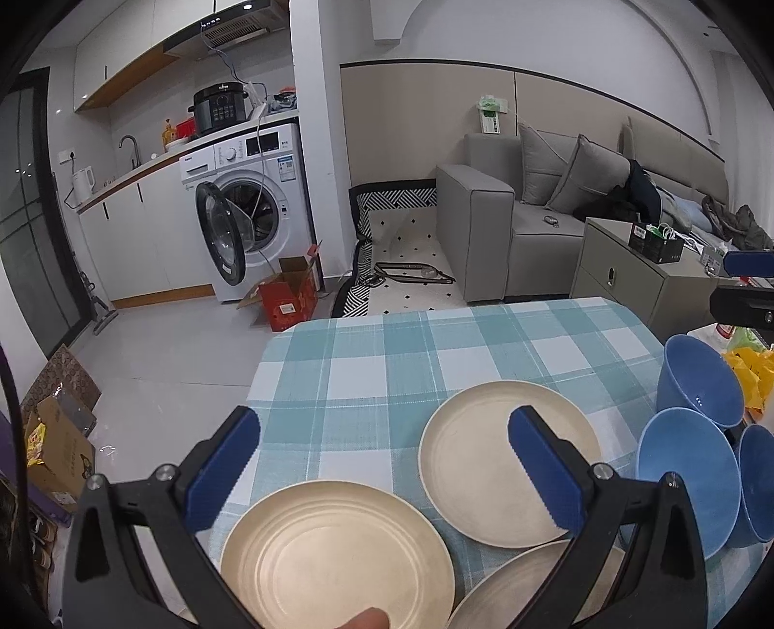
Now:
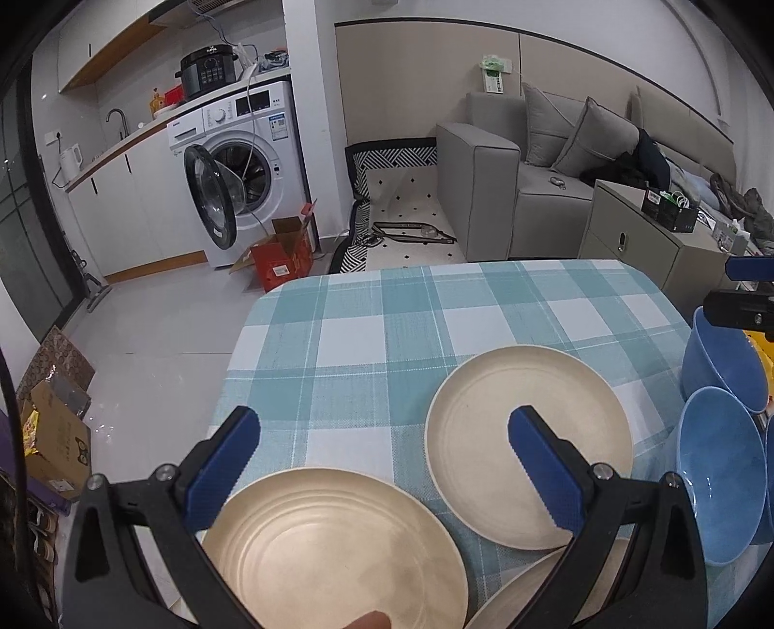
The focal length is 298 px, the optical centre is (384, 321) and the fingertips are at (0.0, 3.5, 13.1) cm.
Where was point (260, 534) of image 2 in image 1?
[274, 540]
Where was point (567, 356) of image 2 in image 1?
[546, 389]
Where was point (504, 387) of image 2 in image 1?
[489, 416]
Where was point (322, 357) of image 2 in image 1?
[332, 391]
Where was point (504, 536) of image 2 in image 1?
[487, 537]
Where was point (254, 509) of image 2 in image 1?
[271, 517]
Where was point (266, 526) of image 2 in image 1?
[281, 532]
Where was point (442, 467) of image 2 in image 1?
[433, 481]
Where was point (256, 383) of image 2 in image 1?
[273, 412]
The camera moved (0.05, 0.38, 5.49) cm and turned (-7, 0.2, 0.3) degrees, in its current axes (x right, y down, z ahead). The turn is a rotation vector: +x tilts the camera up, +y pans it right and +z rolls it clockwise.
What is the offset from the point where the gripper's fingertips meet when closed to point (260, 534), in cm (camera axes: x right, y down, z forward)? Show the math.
Same point in image 1: (274, 540)
Lens distortion: large, but it has little effect on this depth
Corrected for the turn = (274, 540) rotated by (7, -0.2, -0.3) degrees = (282, 489)
Parallax in y = 489 - 534 = -45 px
Pixels from centre = 489 - 321 = 168 px
Depth = (focal length · move down - pixels from centre · move ahead) / parallax = (298 · 0.38 - 168 · 5.49) / (-45) = (113.24 - 922.32) / (-45) = -809.08 / (-45) = 18.0 cm
Right of the camera ≈ -10.1 cm
Down from the camera ≈ 17.3 cm
From the fingertips = (right, down, depth) - fingertips = (-10.1, 17.3, 18.0) - (0.0, 3.5, 13.1) = (-10.1, 13.8, 4.9) cm
Would closing now pinch that exact spot? no
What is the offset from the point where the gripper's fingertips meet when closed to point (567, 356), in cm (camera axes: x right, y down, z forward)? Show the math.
Same point in image 1: (546, 389)
Lens distortion: too large to triangulate
Depth by eye ≈ 26.1 cm
Right of the camera ≈ 18.7 cm
Down from the camera ≈ 3.5 cm
From the fingertips = (right, down, depth) - fingertips = (18.7, 3.5, 26.1) - (0.0, 3.5, 13.1) = (18.7, 0.0, 13.0) cm
Would closing now pinch that exact spot? no
